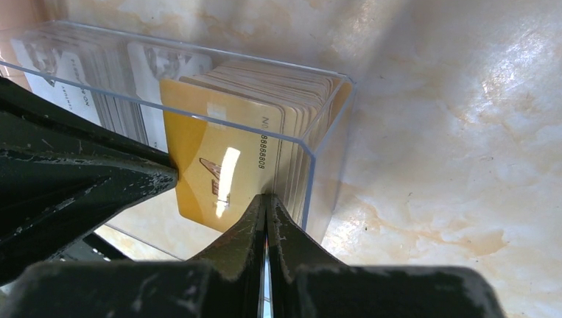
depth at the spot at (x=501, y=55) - 0.115 m.
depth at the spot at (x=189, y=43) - 0.165 m.
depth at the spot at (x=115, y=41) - 0.174 m.
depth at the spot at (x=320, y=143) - 0.130 m.
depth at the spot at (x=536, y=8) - 0.104 m.
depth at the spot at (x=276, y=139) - 0.126 m.
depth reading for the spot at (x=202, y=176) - 0.155 m.
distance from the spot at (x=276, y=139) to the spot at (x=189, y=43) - 0.080 m.
